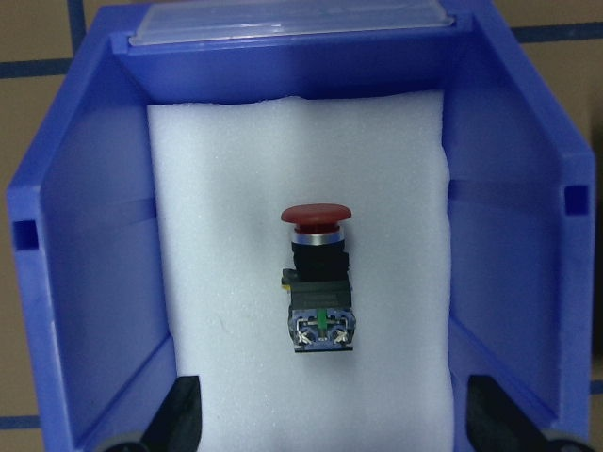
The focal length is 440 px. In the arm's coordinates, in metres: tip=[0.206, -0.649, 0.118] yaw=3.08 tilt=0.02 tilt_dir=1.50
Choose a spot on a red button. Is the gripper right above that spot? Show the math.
Red button: pixel (319, 273)
Spot straight below the gripper: (326, 316)
Gap right in the image ≈ -0.003 m
Gap up in the image ≈ 0.023 m
Image right, in the arm's axes = (cos(yaw), sin(yaw)) = (cos(3.08), sin(3.08)) = (-0.998, 0.062)
Image up, in the arm's axes = (-sin(yaw), cos(yaw)) = (-0.062, -0.998)
Move = gap right × image right + gap up × image up = -0.003 × (-0.998, 0.062) + 0.023 × (-0.062, -0.998) = (0.002, -0.023) m
Target = tip + move = (0.206, -0.649) + (0.002, -0.023) = (0.208, -0.672) m
Length of the move = √(0.002² + (-0.023)²) = 0.023 m
Lined up (within 0.02 m)? 0.023 ≥ 0.02, so no
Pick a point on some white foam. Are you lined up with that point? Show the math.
White foam: pixel (216, 206)
Spot straight below the gripper: (326, 316)
Gap right in the image ≈ -0.064 m
Gap up in the image ≈ 0.058 m
Image right, in the arm's axes = (cos(yaw), sin(yaw)) = (cos(3.08), sin(3.08)) = (-0.998, 0.062)
Image up, in the arm's axes = (-sin(yaw), cos(yaw)) = (-0.062, -0.998)
Move = gap right × image right + gap up × image up = -0.064 × (-0.998, 0.062) + 0.058 × (-0.062, -0.998) = (0.060, -0.062) m
Target = tip + move = (0.206, -0.649) + (0.060, -0.062) = (0.266, -0.711) m
Length of the move = √(0.060² + (-0.062)²) = 0.086 m
Lined up (within 0.02 m)? 0.086 ≥ 0.02, so no
